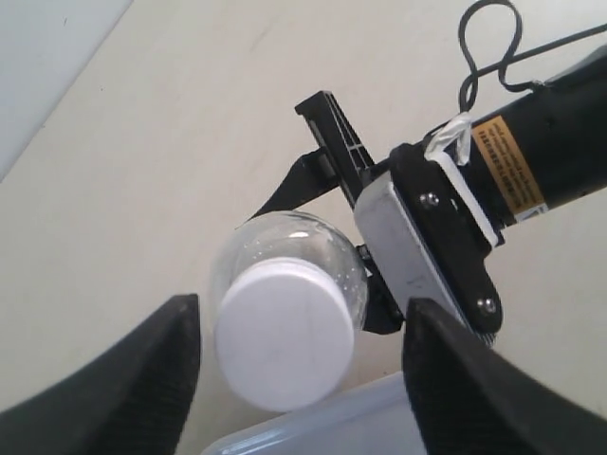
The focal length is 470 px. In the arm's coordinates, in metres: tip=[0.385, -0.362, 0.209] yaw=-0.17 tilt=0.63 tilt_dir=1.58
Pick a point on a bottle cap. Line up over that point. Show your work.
Bottle cap: pixel (284, 346)
Spot straight below the gripper: (310, 331)
Gap right in the picture ≈ -0.007 m
Gap up in the picture ≈ -0.004 m
Picture right, in the arm's axes = (cos(yaw), sin(yaw)) = (cos(-0.17), sin(-0.17)) = (0.986, -0.169)
Picture up, in the arm's axes = (-sin(yaw), cos(yaw)) = (0.169, 0.986)
Move = gap right × picture right + gap up × picture up = -0.007 × (0.986, -0.169) + (-0.004) × (0.169, 0.986) = (-0.008, -0.003) m
Goal = tip + move = (0.385, -0.362) + (-0.008, -0.003) = (0.377, -0.365) m
Distance to move = √((-0.008)² + (-0.003)²) = 0.009 m
Lined up before the move (within 0.02 m)? 0.009 < 0.02, so yes
